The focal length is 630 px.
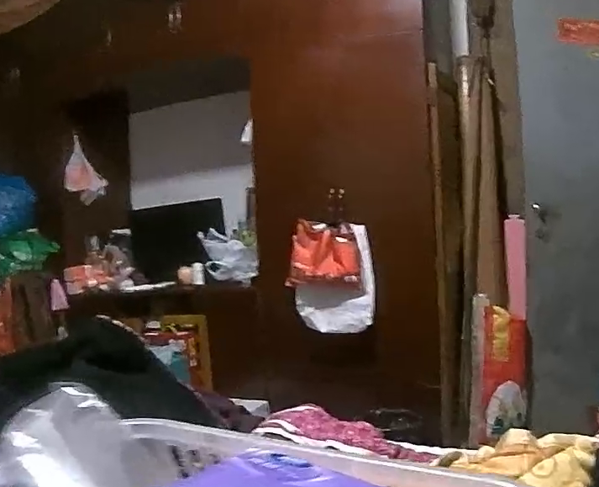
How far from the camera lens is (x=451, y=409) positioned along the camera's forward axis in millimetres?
2412

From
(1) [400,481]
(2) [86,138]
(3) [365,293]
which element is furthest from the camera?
(2) [86,138]

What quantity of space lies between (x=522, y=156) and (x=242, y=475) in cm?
244.8

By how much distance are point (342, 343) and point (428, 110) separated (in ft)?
3.246

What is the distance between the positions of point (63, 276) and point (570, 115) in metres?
2.517

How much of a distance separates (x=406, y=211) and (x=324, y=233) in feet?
1.085

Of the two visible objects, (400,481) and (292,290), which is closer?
(400,481)

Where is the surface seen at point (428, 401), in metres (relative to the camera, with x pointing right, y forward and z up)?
(0.505, 2.368, -0.616)

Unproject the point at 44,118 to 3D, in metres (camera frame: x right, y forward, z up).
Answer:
(-1.379, 3.163, 0.711)

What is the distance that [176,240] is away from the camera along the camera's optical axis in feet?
10.028

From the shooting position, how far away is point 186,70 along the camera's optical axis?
2.828 m

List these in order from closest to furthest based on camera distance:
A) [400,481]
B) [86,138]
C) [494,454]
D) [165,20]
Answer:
[400,481], [494,454], [165,20], [86,138]

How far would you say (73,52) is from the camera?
3.058m

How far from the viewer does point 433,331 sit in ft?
7.737

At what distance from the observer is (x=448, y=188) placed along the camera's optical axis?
2.467 m

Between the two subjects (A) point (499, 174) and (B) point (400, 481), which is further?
(A) point (499, 174)

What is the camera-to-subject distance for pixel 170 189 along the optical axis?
340.3cm

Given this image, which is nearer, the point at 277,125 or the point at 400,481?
the point at 400,481

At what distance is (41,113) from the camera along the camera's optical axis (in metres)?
3.170

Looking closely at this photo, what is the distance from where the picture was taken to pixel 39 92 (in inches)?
124.75

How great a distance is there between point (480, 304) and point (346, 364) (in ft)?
1.983

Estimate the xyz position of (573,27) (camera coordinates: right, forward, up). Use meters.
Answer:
(1.102, 2.350, 0.950)

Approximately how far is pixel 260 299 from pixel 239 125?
1008mm
